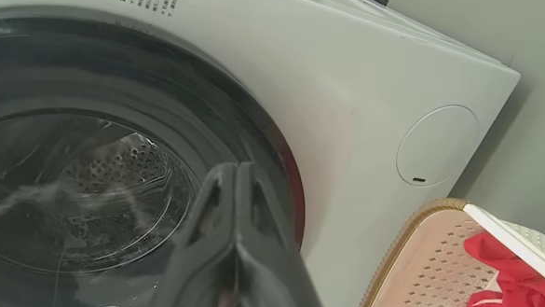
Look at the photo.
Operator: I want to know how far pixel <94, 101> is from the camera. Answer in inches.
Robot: Depth: 16.1 in.
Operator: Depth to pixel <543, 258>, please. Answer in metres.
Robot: I'd say 0.334 m.
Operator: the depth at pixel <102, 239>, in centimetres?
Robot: 54.4 cm or so.
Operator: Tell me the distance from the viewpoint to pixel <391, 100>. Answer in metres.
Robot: 0.505 m, roughly.
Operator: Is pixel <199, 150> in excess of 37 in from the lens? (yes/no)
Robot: No
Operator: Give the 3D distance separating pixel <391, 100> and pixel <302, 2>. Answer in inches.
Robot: Close to 5.9 in.
